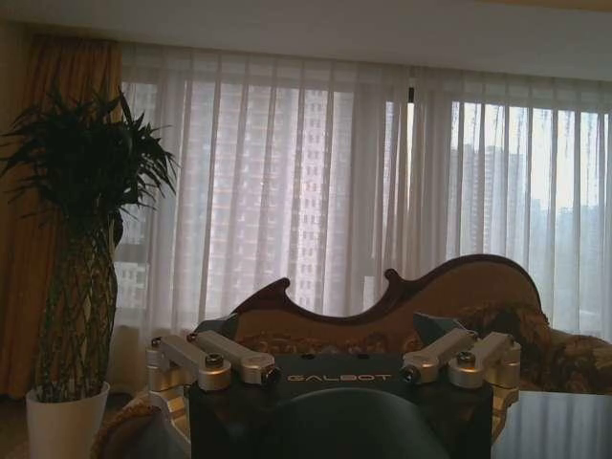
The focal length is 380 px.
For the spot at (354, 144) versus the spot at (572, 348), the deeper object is the spot at (354, 144).
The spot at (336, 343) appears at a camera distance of 1.74 metres.
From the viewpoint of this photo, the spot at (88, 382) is 1.74 metres away.
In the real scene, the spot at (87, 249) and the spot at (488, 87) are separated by 2.76 metres, point to point.
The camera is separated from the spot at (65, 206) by 1.69 metres.
